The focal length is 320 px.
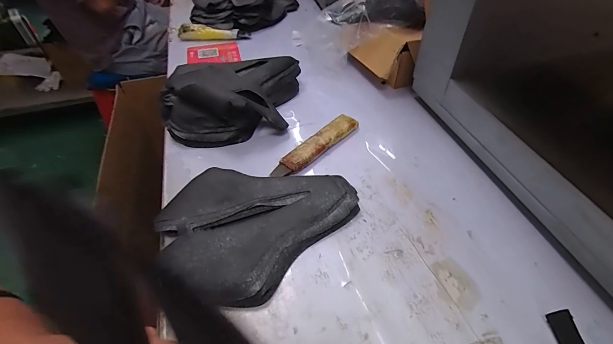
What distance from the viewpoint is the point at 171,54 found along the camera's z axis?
0.832 m

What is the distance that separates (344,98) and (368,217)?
1.096 ft

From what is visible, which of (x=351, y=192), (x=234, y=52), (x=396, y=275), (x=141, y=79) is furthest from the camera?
(x=141, y=79)

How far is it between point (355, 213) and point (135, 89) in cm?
121.8

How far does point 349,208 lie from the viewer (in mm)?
423

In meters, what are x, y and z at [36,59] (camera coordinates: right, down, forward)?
(-1.801, -0.749, 2.139)

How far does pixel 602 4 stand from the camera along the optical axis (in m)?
0.484

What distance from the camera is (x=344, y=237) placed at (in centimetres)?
41.4

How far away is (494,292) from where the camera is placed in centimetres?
36.2

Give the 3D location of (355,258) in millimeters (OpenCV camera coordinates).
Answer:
(60, 105, 392)

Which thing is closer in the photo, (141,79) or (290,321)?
(290,321)

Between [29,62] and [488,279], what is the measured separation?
2.814m

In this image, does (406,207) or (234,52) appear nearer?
(406,207)

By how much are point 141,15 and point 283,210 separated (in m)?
1.269

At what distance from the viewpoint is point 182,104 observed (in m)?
0.533

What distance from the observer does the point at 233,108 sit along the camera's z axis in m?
0.522

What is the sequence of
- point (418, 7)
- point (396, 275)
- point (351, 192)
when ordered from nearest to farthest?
point (396, 275) < point (351, 192) < point (418, 7)

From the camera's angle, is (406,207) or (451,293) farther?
(406,207)

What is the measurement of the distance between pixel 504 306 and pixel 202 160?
46.8 centimetres

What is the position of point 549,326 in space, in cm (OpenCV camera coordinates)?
(25.3, 16.1, 33.4)

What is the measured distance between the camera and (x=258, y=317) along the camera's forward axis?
34.4 cm

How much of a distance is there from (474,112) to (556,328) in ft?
0.929

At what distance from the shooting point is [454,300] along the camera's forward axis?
1.168ft
